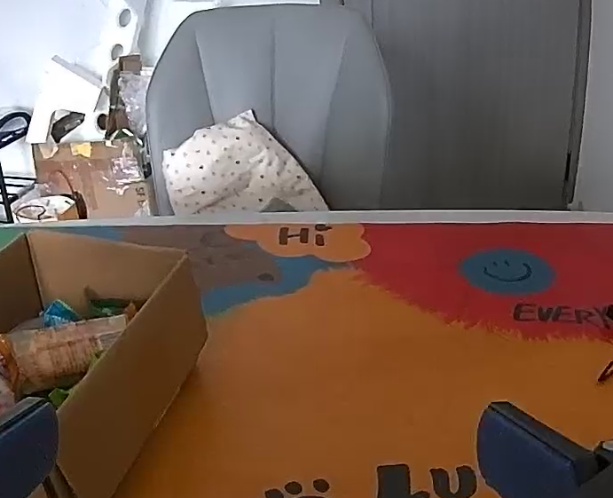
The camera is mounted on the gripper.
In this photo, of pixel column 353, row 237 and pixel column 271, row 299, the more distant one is pixel column 353, row 237.
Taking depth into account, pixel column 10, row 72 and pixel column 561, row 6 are 193 cm apart.
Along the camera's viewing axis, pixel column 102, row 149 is 198 cm out.
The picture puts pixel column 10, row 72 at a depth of 220 cm.
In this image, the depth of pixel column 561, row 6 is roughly 195 cm.
